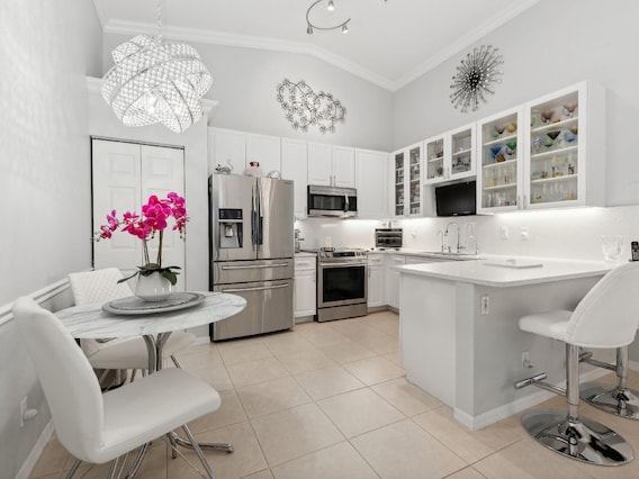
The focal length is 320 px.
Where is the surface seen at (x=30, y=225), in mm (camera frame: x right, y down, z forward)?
(-1617, -79, 1895)

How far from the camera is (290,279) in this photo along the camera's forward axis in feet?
13.7

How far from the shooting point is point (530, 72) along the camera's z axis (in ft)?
11.8

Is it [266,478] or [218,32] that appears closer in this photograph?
[266,478]

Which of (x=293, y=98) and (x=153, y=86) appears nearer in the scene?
(x=153, y=86)

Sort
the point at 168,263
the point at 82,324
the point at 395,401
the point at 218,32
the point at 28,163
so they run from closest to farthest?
the point at 82,324
the point at 28,163
the point at 395,401
the point at 168,263
the point at 218,32

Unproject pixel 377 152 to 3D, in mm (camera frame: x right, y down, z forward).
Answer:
(960, -1424, 5256)

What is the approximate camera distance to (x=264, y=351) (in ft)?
11.3

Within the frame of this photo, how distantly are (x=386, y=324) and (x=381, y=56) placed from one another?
4.06 meters

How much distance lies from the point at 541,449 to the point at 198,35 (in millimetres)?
5405

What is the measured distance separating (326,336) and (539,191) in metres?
2.82

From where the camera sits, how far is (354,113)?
18.0 ft

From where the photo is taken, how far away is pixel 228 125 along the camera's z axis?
4.54m

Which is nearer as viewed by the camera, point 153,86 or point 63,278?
point 153,86

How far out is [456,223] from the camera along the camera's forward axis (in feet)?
14.8

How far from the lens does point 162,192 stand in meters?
3.57

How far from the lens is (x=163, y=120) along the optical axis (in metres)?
2.30

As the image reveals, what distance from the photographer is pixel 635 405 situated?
2.15m

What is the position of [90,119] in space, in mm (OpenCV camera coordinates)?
(-2227, -1170, 3266)

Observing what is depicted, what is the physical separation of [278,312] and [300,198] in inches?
64.3

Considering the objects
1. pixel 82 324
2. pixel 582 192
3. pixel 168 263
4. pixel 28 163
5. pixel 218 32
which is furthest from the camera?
pixel 218 32

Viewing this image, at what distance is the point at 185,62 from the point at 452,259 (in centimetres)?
342

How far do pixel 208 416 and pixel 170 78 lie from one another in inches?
87.6
